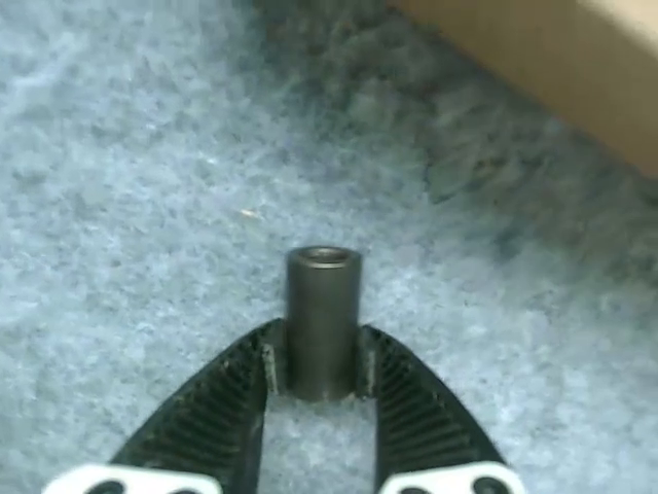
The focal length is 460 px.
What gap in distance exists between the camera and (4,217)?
12.0 centimetres

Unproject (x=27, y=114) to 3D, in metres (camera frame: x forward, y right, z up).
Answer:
(0.113, -0.077, 0.032)

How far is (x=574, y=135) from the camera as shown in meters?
0.106

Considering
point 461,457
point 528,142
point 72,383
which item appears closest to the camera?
point 461,457

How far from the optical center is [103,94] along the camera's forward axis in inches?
4.37

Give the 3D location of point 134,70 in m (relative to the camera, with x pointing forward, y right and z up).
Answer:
(0.109, -0.048, 0.042)

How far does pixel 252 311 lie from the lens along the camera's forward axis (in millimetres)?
122

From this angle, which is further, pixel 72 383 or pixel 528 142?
pixel 72 383

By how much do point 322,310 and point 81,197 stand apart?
0.225 ft

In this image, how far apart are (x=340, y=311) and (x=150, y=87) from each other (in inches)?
2.71

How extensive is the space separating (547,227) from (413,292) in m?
0.035

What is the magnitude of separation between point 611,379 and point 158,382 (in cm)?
12.0

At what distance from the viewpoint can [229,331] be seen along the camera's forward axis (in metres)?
0.123

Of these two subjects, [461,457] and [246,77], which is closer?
[461,457]

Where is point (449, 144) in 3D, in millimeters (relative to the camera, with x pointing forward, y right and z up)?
(108, 26, 24)

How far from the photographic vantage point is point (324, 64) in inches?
4.18

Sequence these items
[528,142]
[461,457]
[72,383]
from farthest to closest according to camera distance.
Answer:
[72,383]
[528,142]
[461,457]

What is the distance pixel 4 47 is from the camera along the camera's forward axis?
110 millimetres

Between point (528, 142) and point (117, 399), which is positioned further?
point (117, 399)

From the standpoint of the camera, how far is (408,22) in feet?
0.337

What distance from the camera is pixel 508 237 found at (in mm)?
113

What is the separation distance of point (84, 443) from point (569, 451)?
13.6cm

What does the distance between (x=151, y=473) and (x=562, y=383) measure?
10.0 cm
